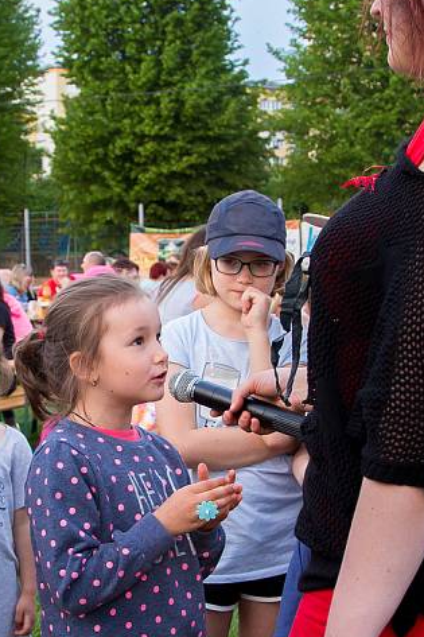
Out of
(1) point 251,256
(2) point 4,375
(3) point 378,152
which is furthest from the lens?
(3) point 378,152

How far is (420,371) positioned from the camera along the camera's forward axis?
142 cm

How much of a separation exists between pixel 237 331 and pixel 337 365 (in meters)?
1.76

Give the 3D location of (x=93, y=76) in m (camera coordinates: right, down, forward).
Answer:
(-4.66, -9.50, 40.72)

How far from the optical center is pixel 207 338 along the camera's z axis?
3.28 metres

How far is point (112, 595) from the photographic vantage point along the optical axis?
7.59ft

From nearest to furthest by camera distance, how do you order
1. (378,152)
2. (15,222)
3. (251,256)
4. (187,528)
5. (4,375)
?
(187,528) → (251,256) → (4,375) → (378,152) → (15,222)

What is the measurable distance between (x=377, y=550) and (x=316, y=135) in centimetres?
3618

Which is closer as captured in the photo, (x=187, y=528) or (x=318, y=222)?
(x=187, y=528)

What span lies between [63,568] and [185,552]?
0.36m

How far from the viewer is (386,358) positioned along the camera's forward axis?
1.44m

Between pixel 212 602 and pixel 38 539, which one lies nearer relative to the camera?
pixel 38 539

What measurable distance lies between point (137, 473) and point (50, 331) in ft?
1.59

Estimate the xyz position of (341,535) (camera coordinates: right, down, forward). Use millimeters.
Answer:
(197, 330, 1560)

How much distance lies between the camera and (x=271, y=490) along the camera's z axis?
3197 millimetres

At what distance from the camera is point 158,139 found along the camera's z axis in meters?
39.4

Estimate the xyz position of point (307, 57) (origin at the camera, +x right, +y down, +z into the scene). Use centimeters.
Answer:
(336, -921, 3696)

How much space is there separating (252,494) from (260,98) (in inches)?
1554

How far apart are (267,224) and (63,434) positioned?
3.85 ft

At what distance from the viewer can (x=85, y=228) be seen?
41.3 meters

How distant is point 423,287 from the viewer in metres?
1.42

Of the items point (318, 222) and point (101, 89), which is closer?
point (318, 222)

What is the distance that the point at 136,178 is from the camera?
39.7m
